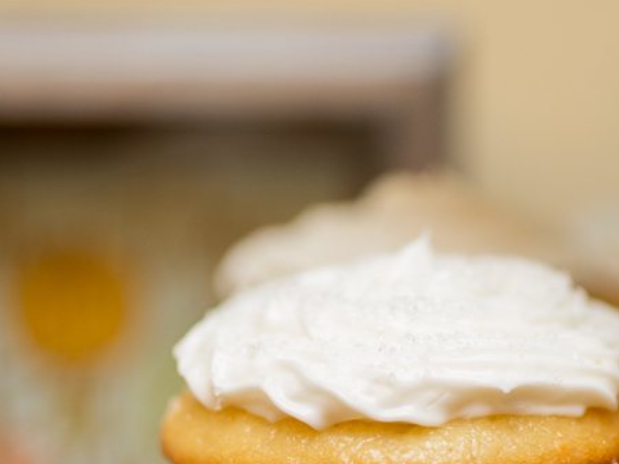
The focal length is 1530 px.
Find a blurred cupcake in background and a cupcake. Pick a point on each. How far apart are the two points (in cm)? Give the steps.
Blurred cupcake in background: at (385, 229), depth ≈ 29.5 cm
Cupcake: at (423, 452), depth ≈ 20.5 cm
Offset across the image ≈ 4.2 cm
Depth offset = 29.5 - 20.5 = 9.0 cm
Total distance = sqrt(offset across the image^2 + depth offset^2) = sqrt(4.2^2 + 9.0^2) = 9.9 cm
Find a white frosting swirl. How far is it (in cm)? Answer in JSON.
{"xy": [416, 345], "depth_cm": 20.9}
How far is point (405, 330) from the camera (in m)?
0.213
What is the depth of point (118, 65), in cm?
37.8
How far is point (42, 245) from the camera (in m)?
0.411
